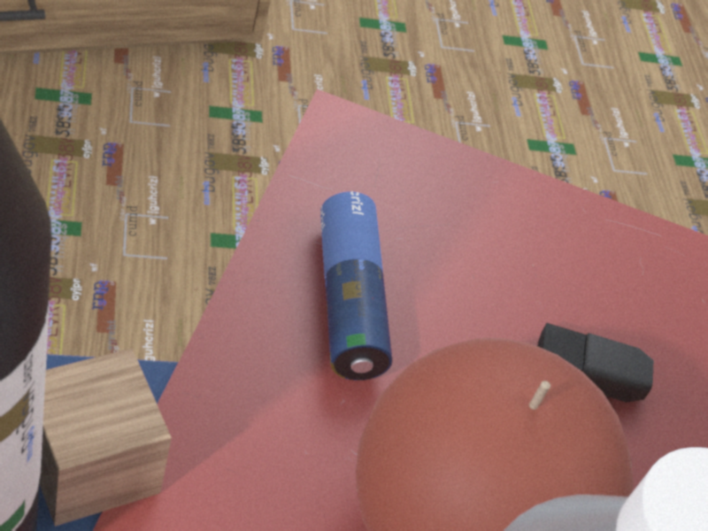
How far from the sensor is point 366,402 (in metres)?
0.421

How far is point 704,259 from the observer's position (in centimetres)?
50.3

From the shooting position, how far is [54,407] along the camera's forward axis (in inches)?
13.98

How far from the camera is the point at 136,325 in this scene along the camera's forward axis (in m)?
1.213

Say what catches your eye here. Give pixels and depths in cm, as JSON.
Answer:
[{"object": "block", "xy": [100, 437], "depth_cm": 35.2}]

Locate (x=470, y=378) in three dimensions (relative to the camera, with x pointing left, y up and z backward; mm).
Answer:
(-32, -32, -345)

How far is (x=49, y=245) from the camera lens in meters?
0.260

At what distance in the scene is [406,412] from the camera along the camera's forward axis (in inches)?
13.62

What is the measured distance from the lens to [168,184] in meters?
1.340

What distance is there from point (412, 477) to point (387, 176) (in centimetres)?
18.2

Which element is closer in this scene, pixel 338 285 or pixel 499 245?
pixel 338 285

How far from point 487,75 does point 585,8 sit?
23.7cm

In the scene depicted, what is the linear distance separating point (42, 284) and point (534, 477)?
0.471 ft

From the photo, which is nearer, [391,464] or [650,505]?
[650,505]

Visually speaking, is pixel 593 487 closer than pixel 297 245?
Yes

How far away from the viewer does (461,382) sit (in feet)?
1.132

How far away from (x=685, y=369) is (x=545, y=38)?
1249 mm

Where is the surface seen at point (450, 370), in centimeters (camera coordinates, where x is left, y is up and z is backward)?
(-2.7, -3.0, -35.0)
